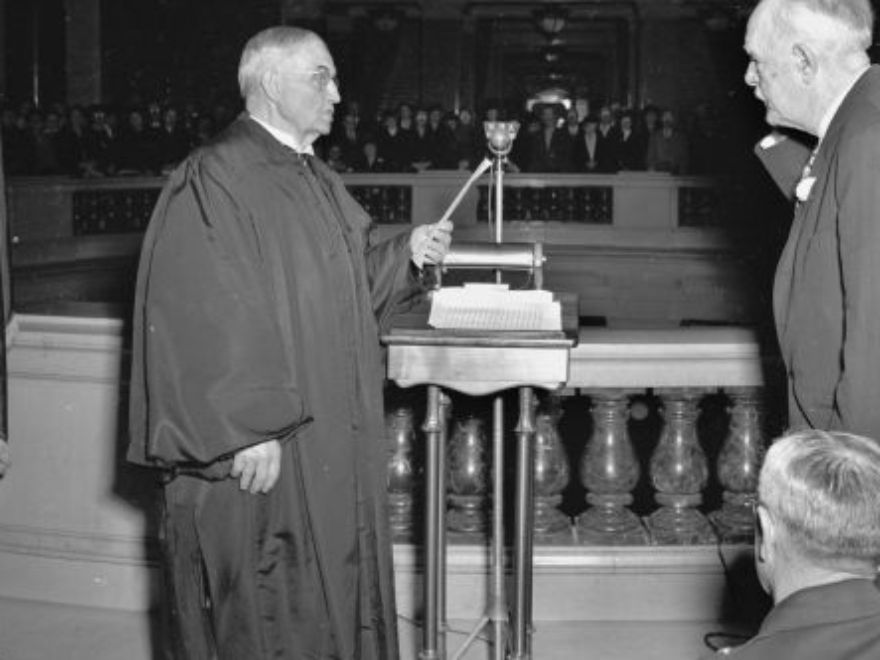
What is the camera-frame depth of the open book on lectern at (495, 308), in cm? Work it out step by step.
Edges: (429, 306), (561, 309)
True size parallel to the image plane: about 36.2 cm
Size in pixels = sqrt((561 - 429)^2 + (309 - 306)^2) = 132 px
Focal length: about 1210 px
Distance from the camera = focal length * true size / size in pixels = 1210 * 36.2 / 132 = 331.8 cm
